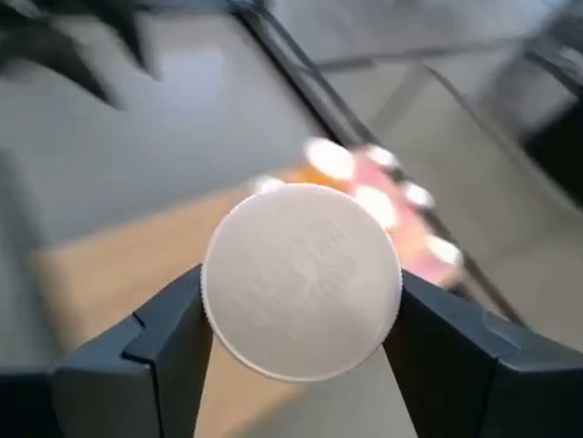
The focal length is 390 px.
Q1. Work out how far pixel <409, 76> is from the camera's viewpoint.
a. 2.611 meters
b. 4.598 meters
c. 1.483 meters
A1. a

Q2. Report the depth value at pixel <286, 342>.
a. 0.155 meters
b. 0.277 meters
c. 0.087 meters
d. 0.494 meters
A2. c

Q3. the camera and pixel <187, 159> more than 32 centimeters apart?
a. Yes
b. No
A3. a

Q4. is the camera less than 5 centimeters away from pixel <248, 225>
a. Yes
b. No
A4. b

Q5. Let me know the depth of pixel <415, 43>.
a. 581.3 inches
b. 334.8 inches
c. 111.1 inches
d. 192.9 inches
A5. c

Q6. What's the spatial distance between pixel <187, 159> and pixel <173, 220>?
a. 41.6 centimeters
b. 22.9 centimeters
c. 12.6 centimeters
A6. c

